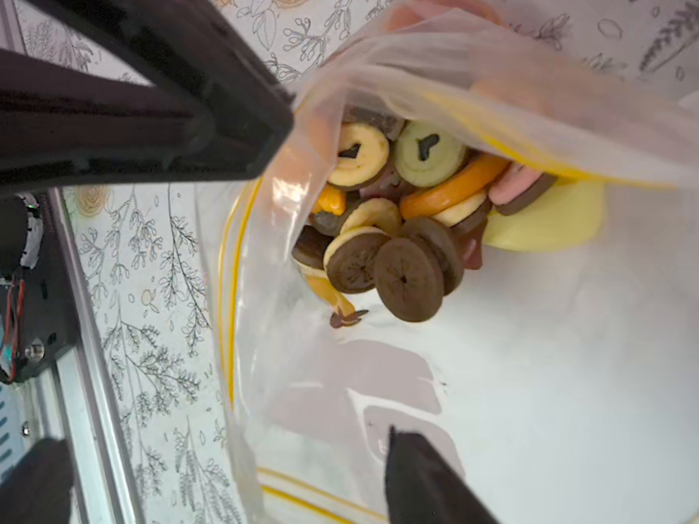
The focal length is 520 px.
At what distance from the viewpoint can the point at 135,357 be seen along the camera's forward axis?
1.046ft

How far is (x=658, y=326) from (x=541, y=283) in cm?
3.7

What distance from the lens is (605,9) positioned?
0.770ft

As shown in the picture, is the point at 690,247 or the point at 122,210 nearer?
the point at 690,247

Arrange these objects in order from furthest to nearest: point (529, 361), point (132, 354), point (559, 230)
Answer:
point (132, 354), point (529, 361), point (559, 230)

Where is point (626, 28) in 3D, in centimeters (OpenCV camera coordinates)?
(10.9, -9.0, 23.2)

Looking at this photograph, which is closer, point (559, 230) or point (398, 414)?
point (559, 230)

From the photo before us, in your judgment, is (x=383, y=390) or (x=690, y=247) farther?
(x=383, y=390)

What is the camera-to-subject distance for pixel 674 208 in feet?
0.720

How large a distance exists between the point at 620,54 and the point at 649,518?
6.23 inches

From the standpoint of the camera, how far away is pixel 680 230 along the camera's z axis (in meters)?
0.218

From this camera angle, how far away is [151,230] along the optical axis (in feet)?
1.062

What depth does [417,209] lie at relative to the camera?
0.202 m

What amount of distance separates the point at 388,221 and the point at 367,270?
0.019 meters

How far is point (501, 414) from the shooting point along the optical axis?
23.6 centimetres

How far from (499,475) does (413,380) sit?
0.043m

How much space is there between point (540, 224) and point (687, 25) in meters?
0.100

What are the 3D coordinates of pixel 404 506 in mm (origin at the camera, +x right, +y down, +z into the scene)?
(8, 38, 100)

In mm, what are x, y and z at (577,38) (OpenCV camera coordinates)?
(94, -90, 238)

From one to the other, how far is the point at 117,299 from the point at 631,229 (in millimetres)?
280

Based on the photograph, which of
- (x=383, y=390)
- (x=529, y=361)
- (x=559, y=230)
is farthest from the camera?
(x=383, y=390)

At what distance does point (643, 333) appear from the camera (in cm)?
22.0

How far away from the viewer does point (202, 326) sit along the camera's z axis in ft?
0.987
